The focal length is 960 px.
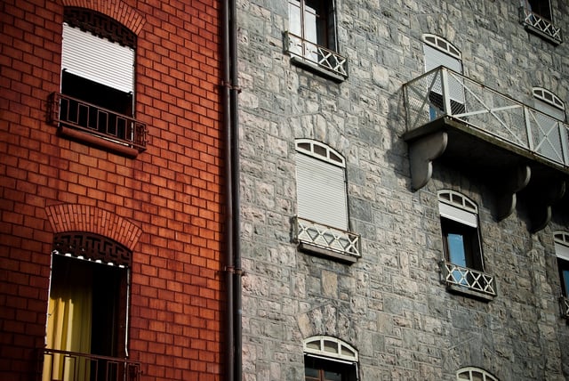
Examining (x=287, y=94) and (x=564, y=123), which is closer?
(x=287, y=94)

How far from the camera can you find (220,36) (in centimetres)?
1753

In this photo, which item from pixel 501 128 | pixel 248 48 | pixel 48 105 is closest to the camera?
pixel 48 105

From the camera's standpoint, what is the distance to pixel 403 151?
20.1 meters

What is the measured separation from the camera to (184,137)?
16172mm

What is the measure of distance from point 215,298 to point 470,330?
6.60 m

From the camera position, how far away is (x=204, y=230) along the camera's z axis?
52.0 ft

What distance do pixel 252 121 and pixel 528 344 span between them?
27.0 ft

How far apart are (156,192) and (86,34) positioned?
2.85m

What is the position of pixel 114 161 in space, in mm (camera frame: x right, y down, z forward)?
(-2672, -453, 15055)

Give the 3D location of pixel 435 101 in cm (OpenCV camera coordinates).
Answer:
(336, -197, 2139)

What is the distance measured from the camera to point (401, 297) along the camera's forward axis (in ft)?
61.2

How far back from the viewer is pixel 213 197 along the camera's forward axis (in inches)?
638

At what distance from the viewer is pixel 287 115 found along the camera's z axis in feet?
59.4

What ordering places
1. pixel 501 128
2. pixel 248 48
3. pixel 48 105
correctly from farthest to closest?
pixel 501 128 > pixel 248 48 > pixel 48 105

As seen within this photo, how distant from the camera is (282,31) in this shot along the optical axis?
738 inches

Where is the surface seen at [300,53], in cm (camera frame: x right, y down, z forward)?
(31, -270, 1898)

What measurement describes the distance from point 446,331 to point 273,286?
4.56 m

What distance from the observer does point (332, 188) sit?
1848cm

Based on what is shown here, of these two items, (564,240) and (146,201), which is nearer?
(146,201)

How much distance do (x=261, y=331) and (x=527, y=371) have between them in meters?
7.36

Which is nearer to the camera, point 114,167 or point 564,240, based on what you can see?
point 114,167

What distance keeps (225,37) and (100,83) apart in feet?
9.52
